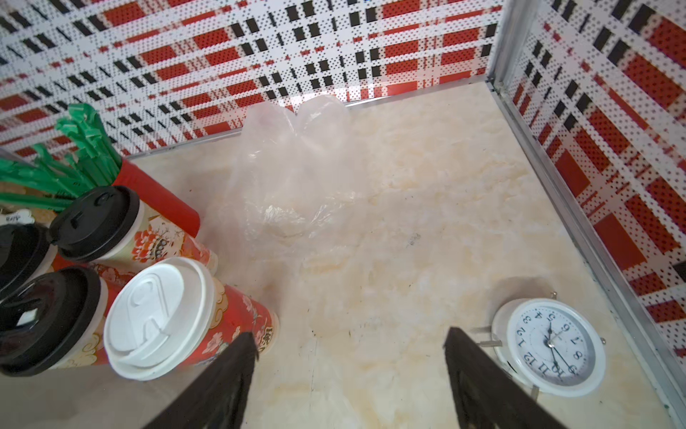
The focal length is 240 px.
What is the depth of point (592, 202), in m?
0.360
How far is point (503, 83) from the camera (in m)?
0.511
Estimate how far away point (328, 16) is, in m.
0.445
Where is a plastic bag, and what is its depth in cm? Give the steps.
Position in the image: (298, 173)
Edge pixels: (229, 184), (366, 167)
Size in pixels = √((366 - 229)² + (184 - 167)²) = 138 px
Physical size ≈ 28.6 cm
Depth = focal length · physical size / size in pixels = 240 · 28.6 / 138 = 49.7 cm
